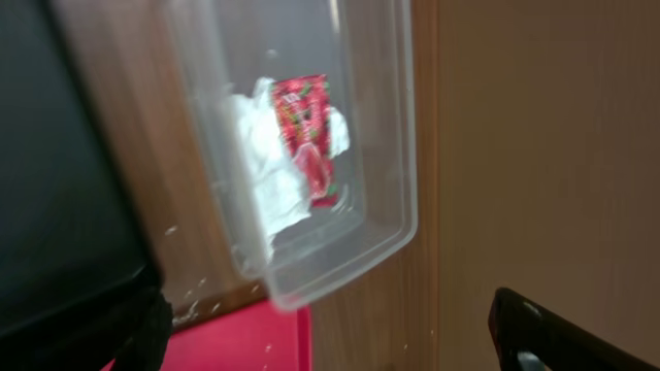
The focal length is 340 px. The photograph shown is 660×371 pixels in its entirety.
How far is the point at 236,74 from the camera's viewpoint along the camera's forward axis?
320 millimetres

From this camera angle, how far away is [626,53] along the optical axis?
1.076 feet

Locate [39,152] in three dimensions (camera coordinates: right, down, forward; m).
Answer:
(-0.217, -0.026, 0.247)

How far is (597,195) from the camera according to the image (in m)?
0.38

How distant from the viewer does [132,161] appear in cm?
28.7

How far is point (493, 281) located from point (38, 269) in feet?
1.88

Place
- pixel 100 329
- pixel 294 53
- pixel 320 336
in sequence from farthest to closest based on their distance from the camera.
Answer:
pixel 320 336 > pixel 294 53 > pixel 100 329

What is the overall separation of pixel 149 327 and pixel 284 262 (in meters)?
0.32

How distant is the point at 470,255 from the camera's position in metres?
0.56

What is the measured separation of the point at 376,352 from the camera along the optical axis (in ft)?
1.86

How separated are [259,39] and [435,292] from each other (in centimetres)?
53.8

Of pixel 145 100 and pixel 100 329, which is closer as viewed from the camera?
pixel 100 329

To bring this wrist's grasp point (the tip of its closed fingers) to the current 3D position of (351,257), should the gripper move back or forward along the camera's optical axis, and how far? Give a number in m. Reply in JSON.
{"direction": "forward", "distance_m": 0.253}

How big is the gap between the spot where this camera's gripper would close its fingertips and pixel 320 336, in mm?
421

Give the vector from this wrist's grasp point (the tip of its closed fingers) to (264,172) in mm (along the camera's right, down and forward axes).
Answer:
(-67, -48, 247)

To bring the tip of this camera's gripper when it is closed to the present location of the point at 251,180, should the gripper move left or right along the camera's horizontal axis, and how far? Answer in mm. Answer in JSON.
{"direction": "left", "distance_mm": 80}

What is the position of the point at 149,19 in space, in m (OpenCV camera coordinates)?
(-0.149, -0.137, 0.272)

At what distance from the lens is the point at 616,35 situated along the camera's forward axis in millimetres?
330

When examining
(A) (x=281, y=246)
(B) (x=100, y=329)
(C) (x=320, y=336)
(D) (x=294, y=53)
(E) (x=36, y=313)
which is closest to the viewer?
(B) (x=100, y=329)

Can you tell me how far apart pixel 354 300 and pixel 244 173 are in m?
0.28

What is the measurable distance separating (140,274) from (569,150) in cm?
48.4

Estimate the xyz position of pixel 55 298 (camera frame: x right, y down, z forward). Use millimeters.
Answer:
(-227, 92, 273)

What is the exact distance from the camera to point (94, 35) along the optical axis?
253mm

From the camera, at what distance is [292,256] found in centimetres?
40.4

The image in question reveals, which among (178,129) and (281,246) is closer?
(178,129)

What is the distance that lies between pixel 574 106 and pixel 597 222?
140 mm
